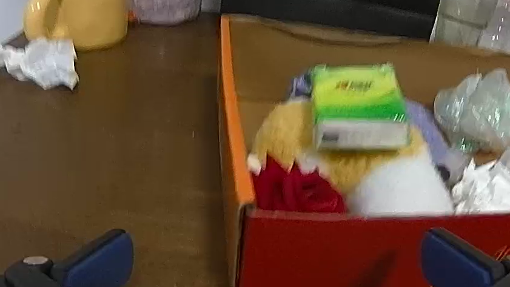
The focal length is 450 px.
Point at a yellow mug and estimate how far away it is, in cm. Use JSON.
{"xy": [79, 3], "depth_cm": 41.5}
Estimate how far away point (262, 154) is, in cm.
25.4
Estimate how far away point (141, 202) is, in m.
0.256
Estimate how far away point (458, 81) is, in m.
0.398
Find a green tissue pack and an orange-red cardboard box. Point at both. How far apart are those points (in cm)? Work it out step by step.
Green tissue pack: pixel (359, 102), depth: about 23.7 cm
Orange-red cardboard box: pixel (295, 266), depth: about 17.1 cm
Offset across the image: about 7.6 cm
Depth offset = 23.7 - 17.1 = 6.6 cm
Straight-line distance = sqrt(offset across the image^2 + depth offset^2) = sqrt(7.6^2 + 6.6^2) = 10.1 cm
